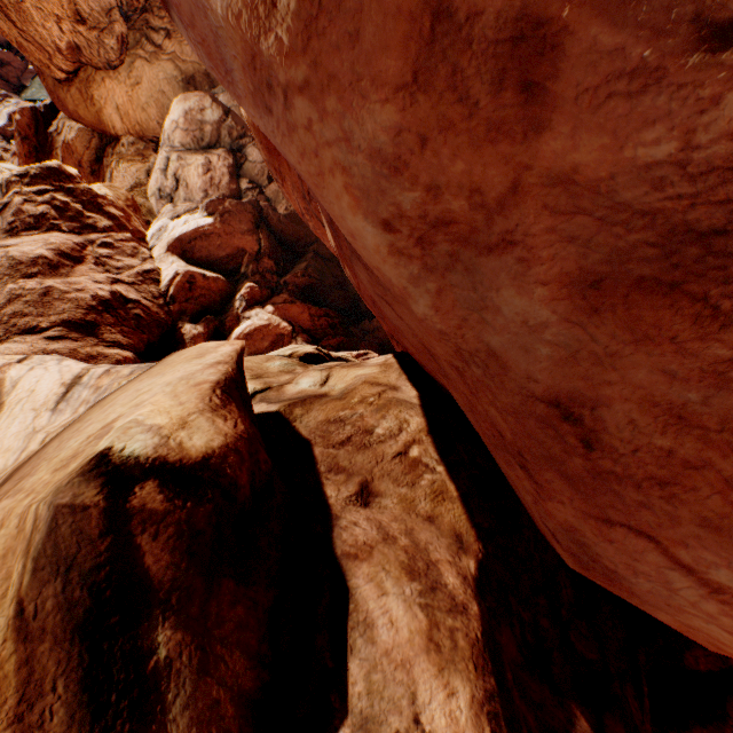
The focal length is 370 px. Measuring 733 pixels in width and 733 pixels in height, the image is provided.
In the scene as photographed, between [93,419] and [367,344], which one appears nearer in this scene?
[93,419]

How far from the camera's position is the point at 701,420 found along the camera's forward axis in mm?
2697

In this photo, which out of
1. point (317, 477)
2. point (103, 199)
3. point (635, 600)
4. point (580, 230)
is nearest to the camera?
point (580, 230)

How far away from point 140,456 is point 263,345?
57.0ft

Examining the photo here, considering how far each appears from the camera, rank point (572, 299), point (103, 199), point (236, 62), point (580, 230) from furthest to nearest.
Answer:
point (103, 199)
point (236, 62)
point (572, 299)
point (580, 230)

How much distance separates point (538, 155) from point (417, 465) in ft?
16.4

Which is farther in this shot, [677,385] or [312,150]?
[312,150]

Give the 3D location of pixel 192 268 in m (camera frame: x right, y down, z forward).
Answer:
(-9.70, -5.47, 20.48)

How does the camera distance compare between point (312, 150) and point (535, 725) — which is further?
point (535, 725)

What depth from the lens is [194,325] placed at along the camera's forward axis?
19.8 m

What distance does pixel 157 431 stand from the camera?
390 cm

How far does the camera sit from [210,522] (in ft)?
11.6

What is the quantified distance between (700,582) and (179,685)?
4.41m

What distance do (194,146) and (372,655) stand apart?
3542 cm

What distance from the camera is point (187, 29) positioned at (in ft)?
13.1

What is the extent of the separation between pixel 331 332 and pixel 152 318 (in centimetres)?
940

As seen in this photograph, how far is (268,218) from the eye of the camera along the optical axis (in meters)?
23.4

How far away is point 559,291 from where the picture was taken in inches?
113

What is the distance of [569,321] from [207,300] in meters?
21.2

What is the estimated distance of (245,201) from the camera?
2283 cm

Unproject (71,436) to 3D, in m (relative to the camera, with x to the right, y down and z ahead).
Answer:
(-3.55, 0.85, 4.41)

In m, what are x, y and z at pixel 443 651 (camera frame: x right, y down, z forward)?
(0.86, 3.18, 4.09)

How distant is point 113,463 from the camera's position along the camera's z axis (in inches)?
138
